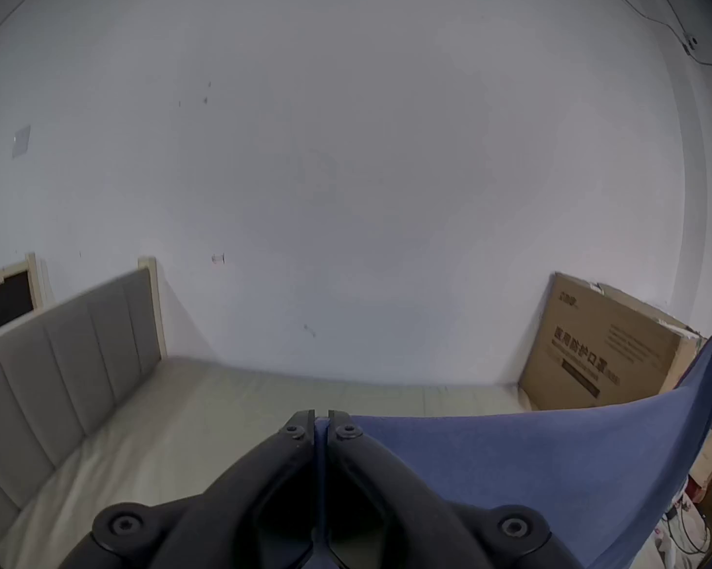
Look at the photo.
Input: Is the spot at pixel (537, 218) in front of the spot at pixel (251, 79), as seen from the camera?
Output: no
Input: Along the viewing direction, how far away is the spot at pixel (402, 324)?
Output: ~95.3 cm
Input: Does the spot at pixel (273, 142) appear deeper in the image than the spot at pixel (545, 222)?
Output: no
